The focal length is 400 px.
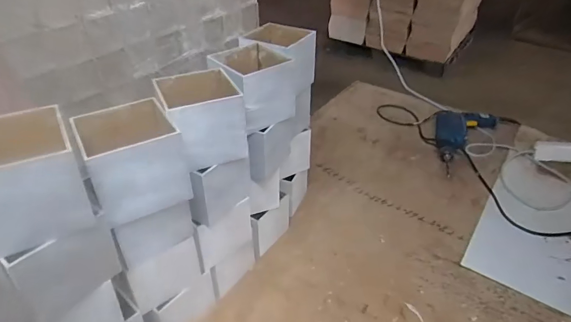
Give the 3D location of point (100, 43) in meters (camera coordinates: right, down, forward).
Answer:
(-0.564, -0.359, 1.216)

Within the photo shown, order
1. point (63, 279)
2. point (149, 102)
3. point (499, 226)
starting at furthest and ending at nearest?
point (499, 226) > point (149, 102) > point (63, 279)

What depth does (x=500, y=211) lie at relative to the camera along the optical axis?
993mm

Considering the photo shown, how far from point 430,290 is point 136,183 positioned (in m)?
0.615

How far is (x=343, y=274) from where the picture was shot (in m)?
0.835

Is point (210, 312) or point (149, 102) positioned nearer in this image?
point (149, 102)

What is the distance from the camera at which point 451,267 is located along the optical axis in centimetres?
85.4

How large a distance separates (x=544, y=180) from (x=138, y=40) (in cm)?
129.5

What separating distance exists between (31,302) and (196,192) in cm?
24.3

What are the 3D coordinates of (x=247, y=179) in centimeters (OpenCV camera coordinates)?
(-6.6, 3.3, 69.5)

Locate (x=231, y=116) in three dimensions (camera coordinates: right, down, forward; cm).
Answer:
(-7.8, -6.4, 58.1)

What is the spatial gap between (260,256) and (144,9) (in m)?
0.926

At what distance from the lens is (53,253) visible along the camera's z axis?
45.8 cm

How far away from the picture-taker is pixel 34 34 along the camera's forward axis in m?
1.048

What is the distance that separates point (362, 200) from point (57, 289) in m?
0.722

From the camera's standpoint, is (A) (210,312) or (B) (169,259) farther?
(A) (210,312)

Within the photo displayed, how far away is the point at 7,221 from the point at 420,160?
98.8 centimetres

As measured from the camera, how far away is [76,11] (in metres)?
1.133

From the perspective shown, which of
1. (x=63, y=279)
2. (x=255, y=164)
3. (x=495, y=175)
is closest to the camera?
(x=63, y=279)

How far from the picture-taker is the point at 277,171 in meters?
0.798

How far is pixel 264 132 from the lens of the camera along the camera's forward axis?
0.690m

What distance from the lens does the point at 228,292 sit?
0.775 meters

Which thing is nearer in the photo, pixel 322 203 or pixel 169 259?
pixel 169 259
